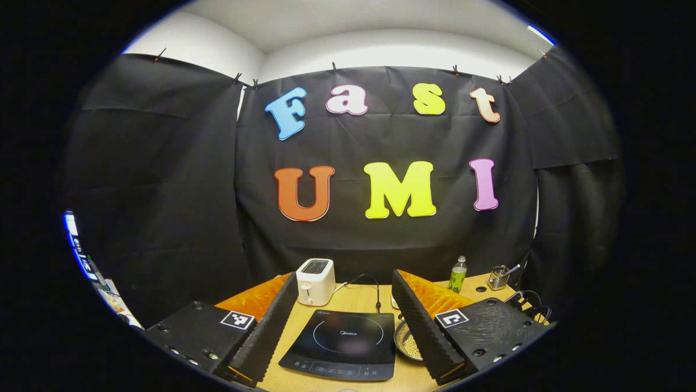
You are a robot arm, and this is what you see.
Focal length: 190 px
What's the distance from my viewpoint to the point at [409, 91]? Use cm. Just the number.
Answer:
81.5
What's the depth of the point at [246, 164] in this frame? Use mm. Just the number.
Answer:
925
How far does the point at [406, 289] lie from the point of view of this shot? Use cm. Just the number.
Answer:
10.8
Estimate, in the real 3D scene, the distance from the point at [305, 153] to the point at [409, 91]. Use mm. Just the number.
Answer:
672
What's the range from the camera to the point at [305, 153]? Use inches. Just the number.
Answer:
35.0
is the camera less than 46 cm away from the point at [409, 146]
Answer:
no
